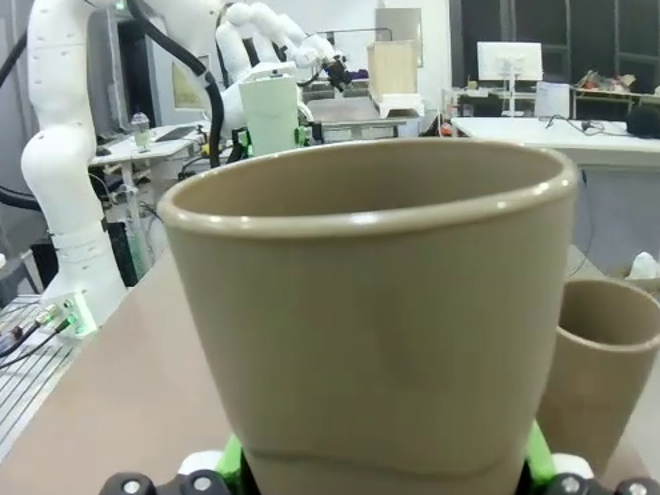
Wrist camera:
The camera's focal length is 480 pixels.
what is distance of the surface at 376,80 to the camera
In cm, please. 223.0cm.
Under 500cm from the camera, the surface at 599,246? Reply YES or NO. YES.
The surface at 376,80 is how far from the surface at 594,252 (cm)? 165.1cm.
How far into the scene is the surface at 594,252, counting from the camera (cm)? 259.2cm.
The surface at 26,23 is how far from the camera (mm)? 3449mm.
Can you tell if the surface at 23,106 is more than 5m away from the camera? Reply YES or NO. NO.
